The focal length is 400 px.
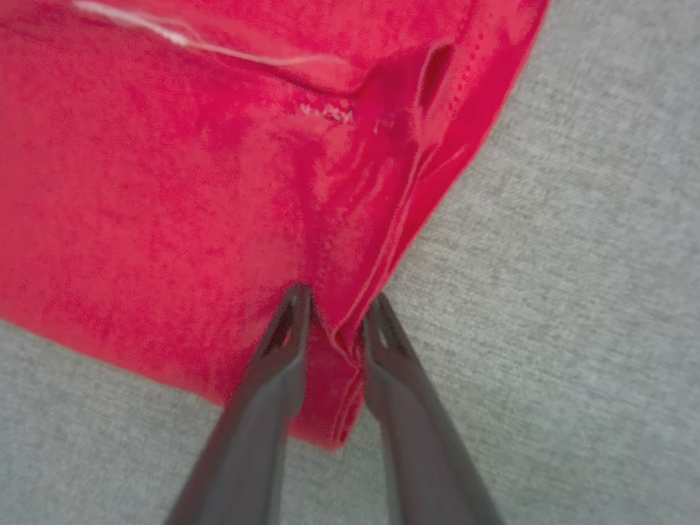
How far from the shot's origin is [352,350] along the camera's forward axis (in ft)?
0.31

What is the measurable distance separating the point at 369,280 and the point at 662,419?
80 mm

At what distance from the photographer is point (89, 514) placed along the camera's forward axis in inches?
4.20

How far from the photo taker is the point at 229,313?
0.10m

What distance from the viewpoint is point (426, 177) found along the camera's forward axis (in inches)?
3.64

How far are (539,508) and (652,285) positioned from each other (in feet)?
0.20

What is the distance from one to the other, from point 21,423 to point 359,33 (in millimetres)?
135

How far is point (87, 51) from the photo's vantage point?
8.9 centimetres

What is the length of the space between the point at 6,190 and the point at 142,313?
4.6 centimetres

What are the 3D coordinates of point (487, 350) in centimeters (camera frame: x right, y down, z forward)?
(3.3, 2.1, 9.9)

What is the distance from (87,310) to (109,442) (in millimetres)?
38

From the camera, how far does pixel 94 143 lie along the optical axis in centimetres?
9.1

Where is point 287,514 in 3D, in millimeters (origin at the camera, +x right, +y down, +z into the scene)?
(-17, 66, 104)

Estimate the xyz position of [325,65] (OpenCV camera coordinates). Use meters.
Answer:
(-0.006, -0.044, 0.089)

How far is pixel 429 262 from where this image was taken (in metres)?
0.10

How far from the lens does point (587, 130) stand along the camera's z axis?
0.10m

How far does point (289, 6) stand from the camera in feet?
0.29

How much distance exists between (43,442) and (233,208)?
0.283 ft
